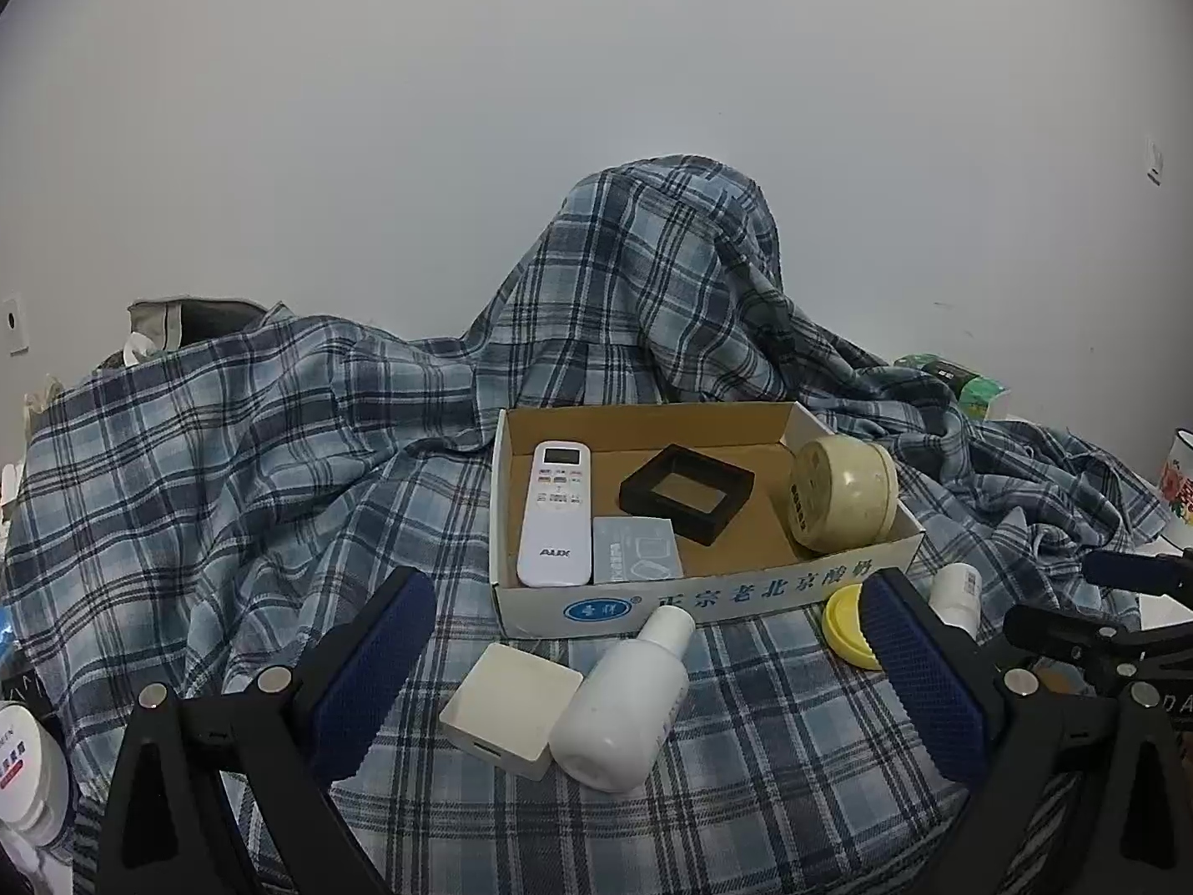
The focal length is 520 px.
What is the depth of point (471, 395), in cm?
37.3
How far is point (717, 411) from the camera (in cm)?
40.1
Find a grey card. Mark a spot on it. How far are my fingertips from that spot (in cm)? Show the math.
Where the fingertips would meet: at (645, 556), depth: about 13.1 cm
Grey card: at (636, 550), depth: about 27.0 cm
Forward = object depth - fingertip depth = 27.0 - 13.1 = 13.9 cm
Right of the fingertips: about -0.6 cm
Down from the fingertips: about 3.4 cm
Distance = sqrt(forward^2 + right^2 + down^2) = sqrt(13.9^2 + (-0.6)^2 + 3.4^2) = 14.3 cm
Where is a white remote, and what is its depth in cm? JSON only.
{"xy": [554, 513], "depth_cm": 29.9}
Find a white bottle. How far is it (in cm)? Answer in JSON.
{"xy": [626, 696], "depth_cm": 16.8}
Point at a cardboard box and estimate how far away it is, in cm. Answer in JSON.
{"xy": [732, 598], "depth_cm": 24.3}
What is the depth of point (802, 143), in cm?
47.5
